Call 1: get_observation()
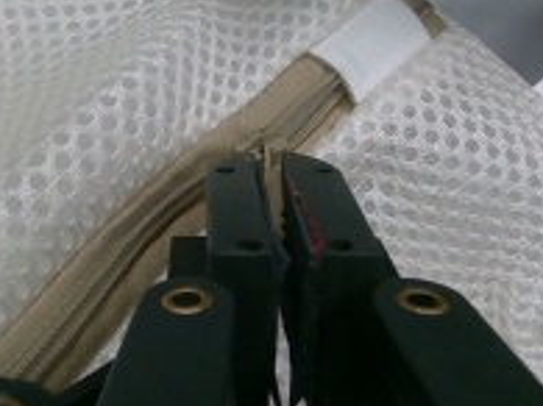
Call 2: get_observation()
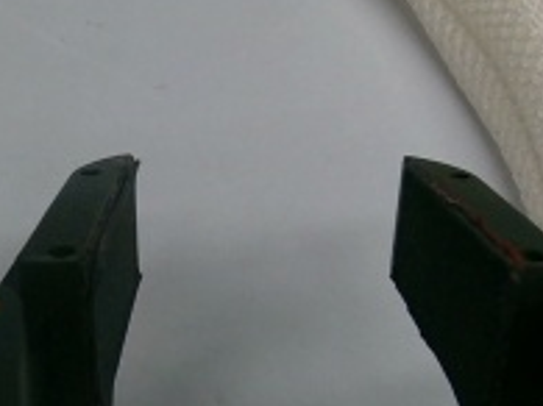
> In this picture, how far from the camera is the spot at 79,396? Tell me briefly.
That's 7.5 centimeters.
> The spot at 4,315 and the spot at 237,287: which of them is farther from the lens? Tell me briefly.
The more distant is the spot at 237,287.
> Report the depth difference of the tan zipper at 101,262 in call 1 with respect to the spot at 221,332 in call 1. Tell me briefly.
It's 3.3 centimeters deeper.
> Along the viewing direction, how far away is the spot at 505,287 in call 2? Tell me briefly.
The spot at 505,287 in call 2 sits about 7.6 centimeters away.
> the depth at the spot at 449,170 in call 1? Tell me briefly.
Somewhere near 13.6 centimeters.
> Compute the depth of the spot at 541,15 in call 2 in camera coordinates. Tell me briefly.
Maybe 20.3 centimeters.
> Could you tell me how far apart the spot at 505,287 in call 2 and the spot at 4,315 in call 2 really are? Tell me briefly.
~5.9 centimeters
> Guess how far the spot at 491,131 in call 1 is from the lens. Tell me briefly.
The camera is 14.9 centimeters from the spot at 491,131 in call 1.
